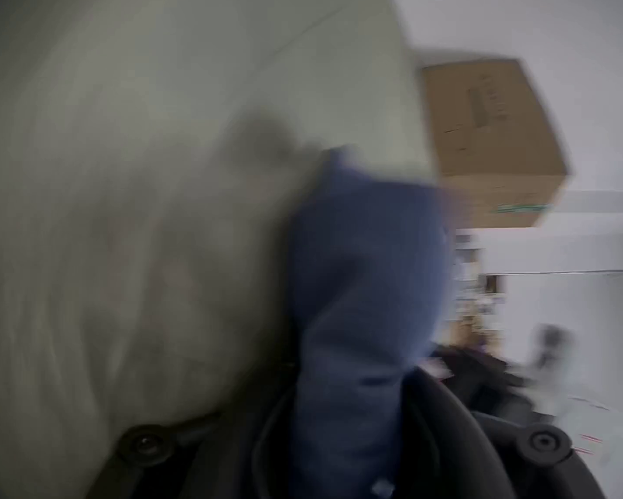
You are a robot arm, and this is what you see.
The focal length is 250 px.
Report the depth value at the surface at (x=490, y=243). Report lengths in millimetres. 2055 millimetres.
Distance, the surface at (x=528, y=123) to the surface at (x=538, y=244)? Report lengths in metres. 1.988 metres.
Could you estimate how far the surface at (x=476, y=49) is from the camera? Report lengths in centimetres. 64.4 centimetres.
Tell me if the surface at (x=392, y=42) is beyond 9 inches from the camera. Yes.
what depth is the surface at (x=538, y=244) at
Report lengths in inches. 70.0 inches.
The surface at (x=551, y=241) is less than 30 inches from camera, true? No.
